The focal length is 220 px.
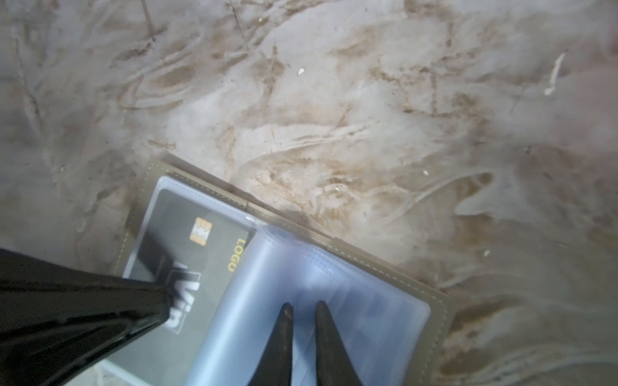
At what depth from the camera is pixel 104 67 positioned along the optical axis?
131mm

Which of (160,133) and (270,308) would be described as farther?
(160,133)

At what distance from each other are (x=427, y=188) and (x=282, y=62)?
0.303 ft

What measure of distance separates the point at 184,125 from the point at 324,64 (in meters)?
0.081

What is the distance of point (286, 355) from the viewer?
0.067 m

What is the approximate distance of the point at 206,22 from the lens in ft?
0.398

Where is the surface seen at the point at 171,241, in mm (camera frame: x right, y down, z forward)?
(-65, 23, 105)

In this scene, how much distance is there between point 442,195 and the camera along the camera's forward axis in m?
0.097

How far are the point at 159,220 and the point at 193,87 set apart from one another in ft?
0.228

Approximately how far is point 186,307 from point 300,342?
5.5 cm

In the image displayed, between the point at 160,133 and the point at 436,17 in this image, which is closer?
the point at 436,17

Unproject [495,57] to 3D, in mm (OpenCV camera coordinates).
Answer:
(85, -56, 96)

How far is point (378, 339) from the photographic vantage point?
9.6 cm

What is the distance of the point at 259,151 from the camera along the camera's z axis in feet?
0.367

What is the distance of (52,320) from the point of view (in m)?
0.073

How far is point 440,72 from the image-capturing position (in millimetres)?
100

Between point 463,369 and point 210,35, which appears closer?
point 463,369

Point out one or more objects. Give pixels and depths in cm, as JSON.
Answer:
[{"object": "arched pale blue pocket leaf", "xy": [254, 284], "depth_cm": 9.9}]
